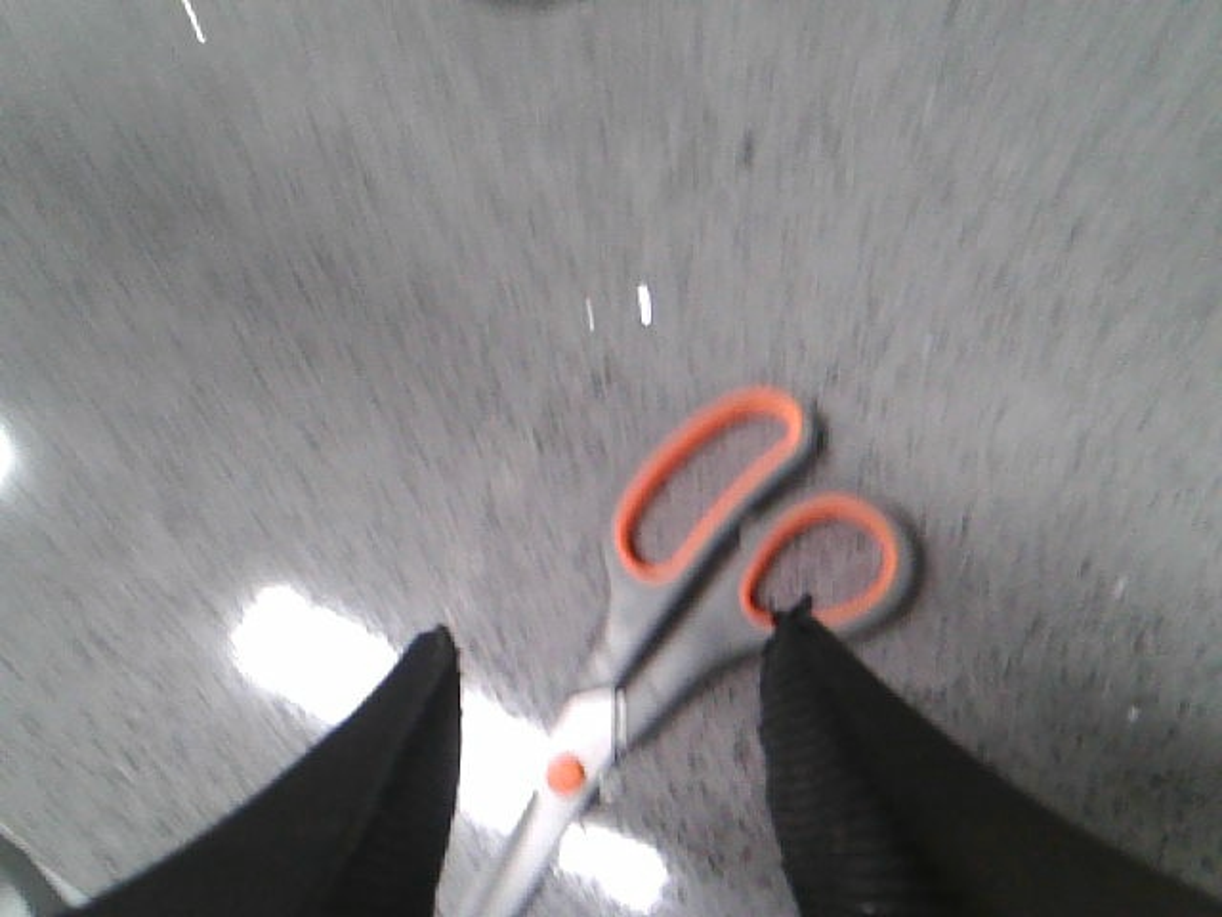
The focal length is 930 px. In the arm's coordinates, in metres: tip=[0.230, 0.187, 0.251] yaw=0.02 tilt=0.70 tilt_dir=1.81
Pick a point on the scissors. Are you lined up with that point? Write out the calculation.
Scissors: at (697, 575)
Spot straight below the gripper: (719, 722)
Error right in the image ≈ -0.004 m
Error up in the image ≈ 0.039 m
Image right, in the arm's axes = (cos(yaw), sin(yaw)) = (cos(0.02), sin(0.02)) = (1.000, 0.020)
Image up, in the arm's axes = (-sin(yaw), cos(yaw)) = (-0.020, 1.000)
Move = error right × image right + error up × image up = -0.004 × (1.000, 0.020) + 0.039 × (-0.020, 1.000) = (-0.005, 0.039) m
Target = tip + move = (0.230, 0.187) + (-0.005, 0.039) = (0.225, 0.226) m
Length of the move = √((-0.005)² + 0.039²) = 0.039 m
Lined up (within 0.02 m)? 0.039 ≥ 0.02, so no
